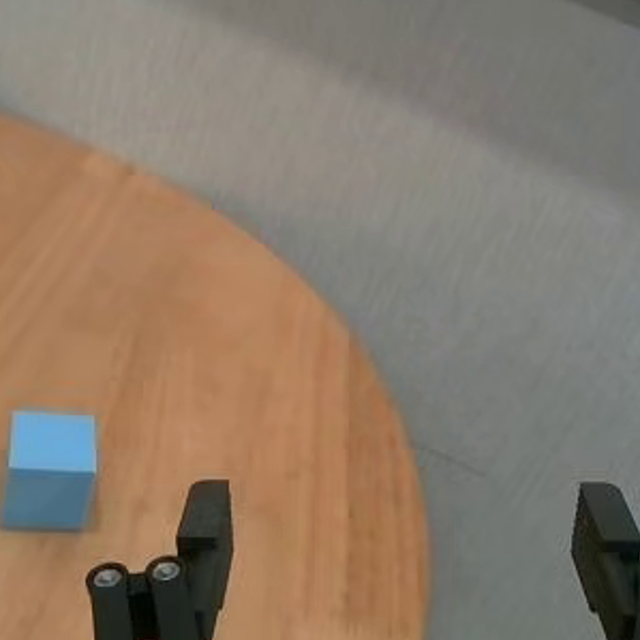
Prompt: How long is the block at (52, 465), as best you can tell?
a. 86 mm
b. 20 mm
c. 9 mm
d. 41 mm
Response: d

